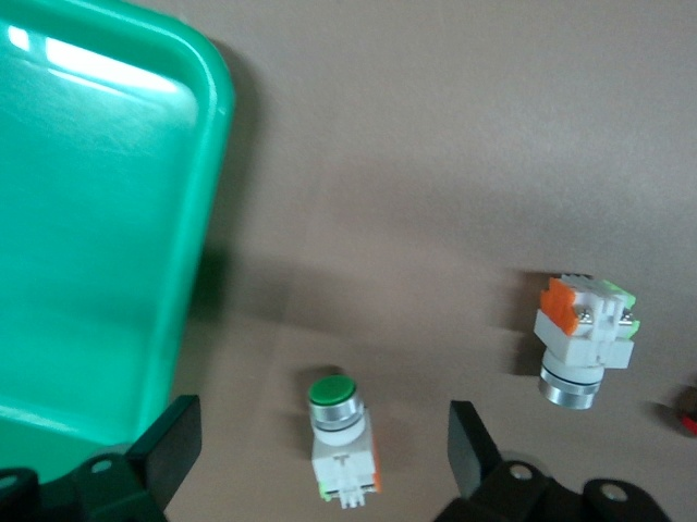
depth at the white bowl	No white bowl in view
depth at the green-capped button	21 cm
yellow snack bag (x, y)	Not found
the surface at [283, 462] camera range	25 cm
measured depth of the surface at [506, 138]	20 cm
